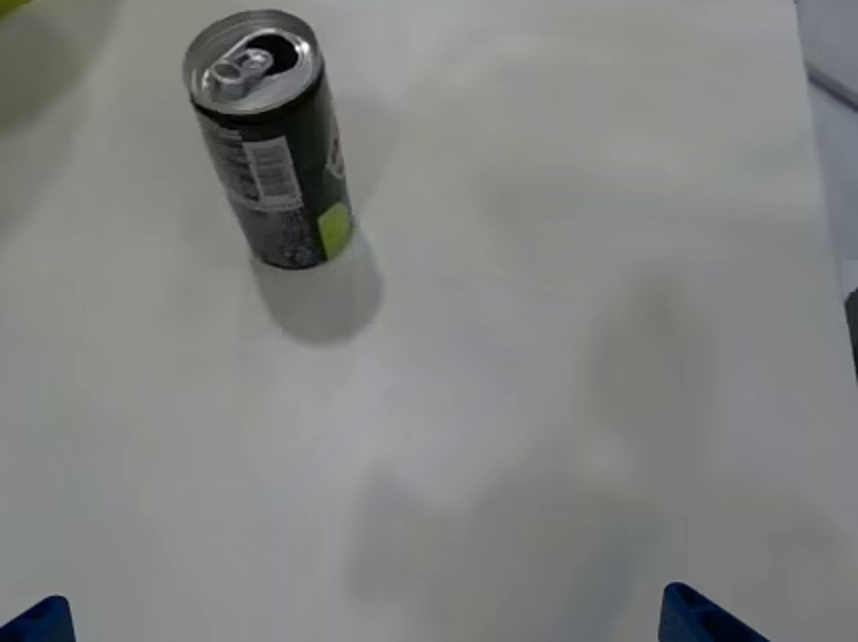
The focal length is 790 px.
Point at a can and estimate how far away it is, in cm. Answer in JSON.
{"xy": [263, 101], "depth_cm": 28.0}
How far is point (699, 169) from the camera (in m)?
0.376
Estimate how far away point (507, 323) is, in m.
0.349
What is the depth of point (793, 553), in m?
0.298
